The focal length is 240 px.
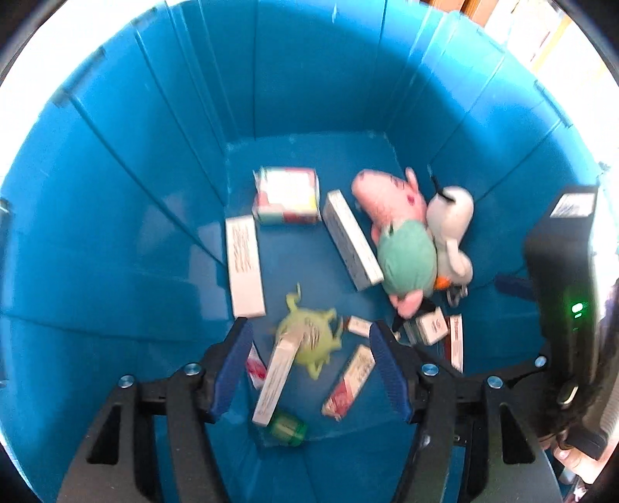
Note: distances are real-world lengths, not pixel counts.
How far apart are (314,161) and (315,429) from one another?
0.395 metres

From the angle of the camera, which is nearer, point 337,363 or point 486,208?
point 486,208

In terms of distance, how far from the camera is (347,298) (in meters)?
0.307

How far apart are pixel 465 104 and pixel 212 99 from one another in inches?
13.06

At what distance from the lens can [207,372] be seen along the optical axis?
0.244 feet

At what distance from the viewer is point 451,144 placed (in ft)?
0.788

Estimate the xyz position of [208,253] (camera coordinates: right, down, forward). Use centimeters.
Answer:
(-11.2, -1.0, 25.2)

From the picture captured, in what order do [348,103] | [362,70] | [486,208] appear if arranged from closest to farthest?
[486,208]
[362,70]
[348,103]

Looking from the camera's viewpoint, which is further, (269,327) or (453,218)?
(269,327)

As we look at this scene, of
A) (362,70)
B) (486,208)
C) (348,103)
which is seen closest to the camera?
(486,208)

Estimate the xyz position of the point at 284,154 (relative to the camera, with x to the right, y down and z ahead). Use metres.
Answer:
(-0.039, -0.172, 0.355)

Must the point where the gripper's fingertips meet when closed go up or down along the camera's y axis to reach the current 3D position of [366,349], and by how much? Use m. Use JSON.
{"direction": "down", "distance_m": 0.080}

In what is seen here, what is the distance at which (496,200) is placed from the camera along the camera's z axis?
19.4cm

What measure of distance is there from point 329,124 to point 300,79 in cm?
10.5

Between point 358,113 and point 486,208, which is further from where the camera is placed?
point 358,113

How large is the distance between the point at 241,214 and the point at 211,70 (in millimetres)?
213

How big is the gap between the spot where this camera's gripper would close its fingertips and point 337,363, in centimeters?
18.9

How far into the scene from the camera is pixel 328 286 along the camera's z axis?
12.20 inches

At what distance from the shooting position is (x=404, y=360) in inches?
3.17

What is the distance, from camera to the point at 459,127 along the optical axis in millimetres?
215

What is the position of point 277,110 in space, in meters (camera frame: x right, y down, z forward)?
(-0.047, -0.230, 0.307)

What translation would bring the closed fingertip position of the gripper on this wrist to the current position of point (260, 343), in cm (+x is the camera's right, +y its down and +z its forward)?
(-6.1, 7.0, 15.9)

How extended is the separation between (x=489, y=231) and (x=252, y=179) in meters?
0.333

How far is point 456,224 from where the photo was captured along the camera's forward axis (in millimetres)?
230

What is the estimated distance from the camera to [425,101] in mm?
253

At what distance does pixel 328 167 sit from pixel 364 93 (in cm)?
13.8

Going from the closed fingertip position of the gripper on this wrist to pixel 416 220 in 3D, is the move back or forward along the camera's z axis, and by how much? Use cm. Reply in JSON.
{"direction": "forward", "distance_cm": 12.5}
